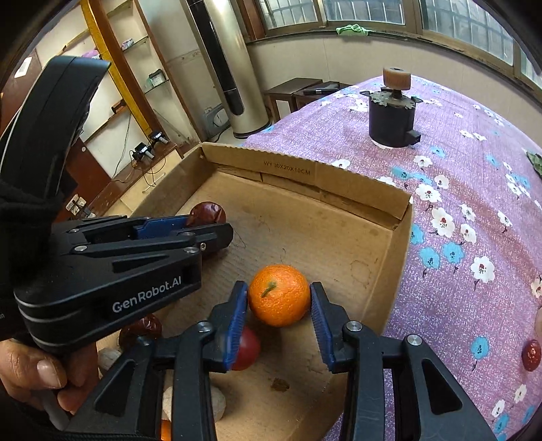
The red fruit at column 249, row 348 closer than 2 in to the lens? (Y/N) N
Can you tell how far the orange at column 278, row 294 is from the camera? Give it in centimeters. 10.8
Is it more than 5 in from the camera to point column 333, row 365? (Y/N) N
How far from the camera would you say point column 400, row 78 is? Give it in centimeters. 14.6
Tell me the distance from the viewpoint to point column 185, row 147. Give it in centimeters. 170.6
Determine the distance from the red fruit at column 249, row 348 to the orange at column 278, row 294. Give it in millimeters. 35
